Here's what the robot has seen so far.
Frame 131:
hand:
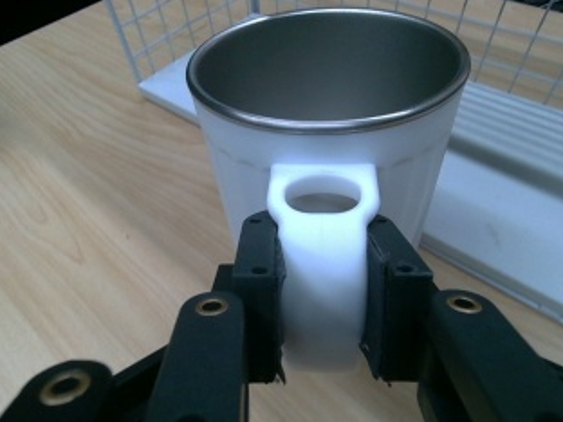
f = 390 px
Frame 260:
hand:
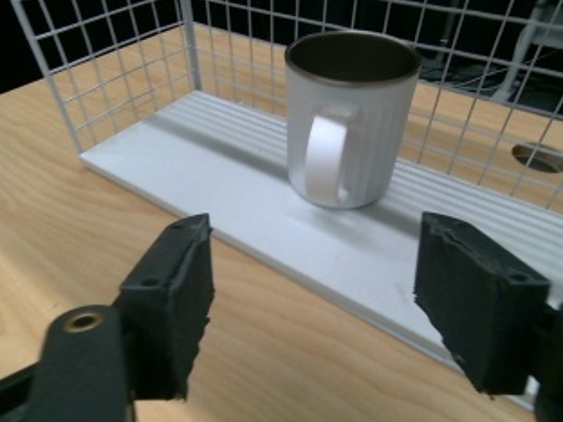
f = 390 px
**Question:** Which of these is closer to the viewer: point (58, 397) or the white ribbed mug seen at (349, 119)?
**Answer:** Point (58, 397).

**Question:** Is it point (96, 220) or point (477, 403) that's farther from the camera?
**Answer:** Point (96, 220).

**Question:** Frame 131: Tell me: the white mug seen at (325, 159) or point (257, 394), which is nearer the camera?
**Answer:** The white mug seen at (325, 159).

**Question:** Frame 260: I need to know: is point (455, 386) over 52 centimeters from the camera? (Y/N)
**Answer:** N.

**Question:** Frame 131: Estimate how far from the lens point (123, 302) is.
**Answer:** 22.5 centimeters.

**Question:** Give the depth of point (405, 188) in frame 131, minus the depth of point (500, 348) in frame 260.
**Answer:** 4.7 centimeters.

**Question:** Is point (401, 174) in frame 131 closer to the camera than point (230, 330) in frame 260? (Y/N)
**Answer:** Y.

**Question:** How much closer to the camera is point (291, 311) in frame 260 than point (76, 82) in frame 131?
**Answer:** 12.1 centimeters.

